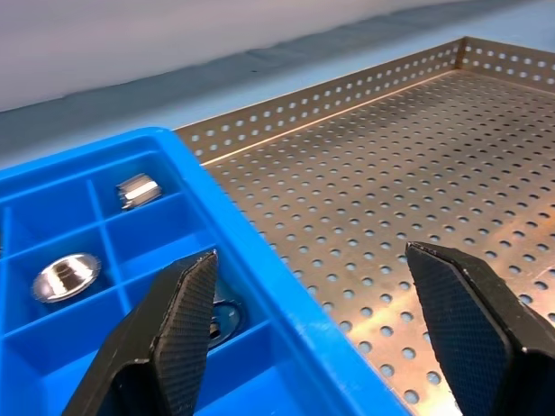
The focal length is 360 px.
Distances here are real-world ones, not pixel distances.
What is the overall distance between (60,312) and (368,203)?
0.698 ft

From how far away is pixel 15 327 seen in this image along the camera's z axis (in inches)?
6.84

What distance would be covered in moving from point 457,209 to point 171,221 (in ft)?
0.681

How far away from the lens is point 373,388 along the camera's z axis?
0.376 feet

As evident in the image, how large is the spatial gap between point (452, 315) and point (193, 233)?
20.1cm

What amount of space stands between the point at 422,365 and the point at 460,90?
1.215 feet

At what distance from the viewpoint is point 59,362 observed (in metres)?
0.179

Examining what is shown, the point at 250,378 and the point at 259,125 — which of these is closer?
the point at 250,378

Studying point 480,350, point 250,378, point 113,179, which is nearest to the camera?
point 480,350

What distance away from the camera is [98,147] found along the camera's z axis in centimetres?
26.4

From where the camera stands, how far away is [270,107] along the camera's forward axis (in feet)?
1.224

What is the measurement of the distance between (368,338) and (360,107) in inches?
11.75

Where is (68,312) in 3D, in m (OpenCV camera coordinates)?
(-0.101, 0.051, 0.171)

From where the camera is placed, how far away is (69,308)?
17.0 cm

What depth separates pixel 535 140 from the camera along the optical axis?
0.331 meters

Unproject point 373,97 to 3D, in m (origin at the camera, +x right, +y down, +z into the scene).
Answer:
(0.117, -0.134, 0.432)

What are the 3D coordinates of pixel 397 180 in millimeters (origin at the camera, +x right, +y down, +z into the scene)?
(102, -23, 301)

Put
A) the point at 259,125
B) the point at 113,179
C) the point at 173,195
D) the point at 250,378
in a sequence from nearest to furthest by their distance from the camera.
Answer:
1. the point at 250,378
2. the point at 173,195
3. the point at 113,179
4. the point at 259,125

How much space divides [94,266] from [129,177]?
0.093 metres

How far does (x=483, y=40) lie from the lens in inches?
18.25

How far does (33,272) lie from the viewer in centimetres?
21.2

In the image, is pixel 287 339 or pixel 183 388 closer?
pixel 183 388
